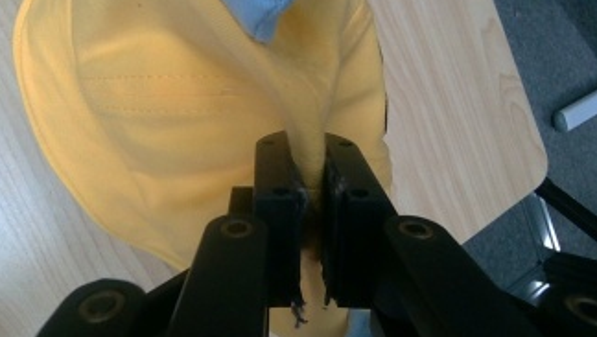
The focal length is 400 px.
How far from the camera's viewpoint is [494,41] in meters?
0.383

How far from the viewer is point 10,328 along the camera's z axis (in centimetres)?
23.7

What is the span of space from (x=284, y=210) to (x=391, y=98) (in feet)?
0.925

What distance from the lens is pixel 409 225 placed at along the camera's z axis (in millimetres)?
75

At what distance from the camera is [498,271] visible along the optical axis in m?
1.272

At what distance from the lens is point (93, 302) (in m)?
0.057

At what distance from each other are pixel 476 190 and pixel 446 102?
88mm

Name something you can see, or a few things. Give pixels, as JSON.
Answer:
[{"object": "yellow hat", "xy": [150, 102]}]

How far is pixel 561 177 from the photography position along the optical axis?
1.374 m

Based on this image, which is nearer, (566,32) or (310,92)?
(310,92)

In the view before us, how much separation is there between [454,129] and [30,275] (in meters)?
0.348

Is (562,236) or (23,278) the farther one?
(562,236)

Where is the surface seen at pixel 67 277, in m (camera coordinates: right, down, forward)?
(-0.149, 0.070, 0.248)

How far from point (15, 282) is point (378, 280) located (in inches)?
9.93

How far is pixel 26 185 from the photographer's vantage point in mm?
234

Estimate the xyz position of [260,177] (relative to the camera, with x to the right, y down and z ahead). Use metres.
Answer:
(-0.008, 0.002, 0.086)

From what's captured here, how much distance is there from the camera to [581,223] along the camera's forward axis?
118.3 cm

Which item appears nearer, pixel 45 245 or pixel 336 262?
pixel 336 262
